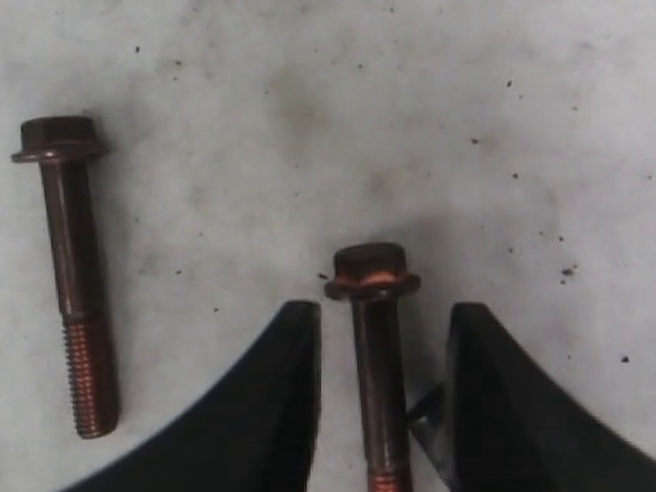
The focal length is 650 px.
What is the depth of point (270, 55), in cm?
15.3
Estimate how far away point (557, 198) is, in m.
0.141
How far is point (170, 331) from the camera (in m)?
0.155
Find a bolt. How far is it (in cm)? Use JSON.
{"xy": [59, 142], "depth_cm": 14.6}
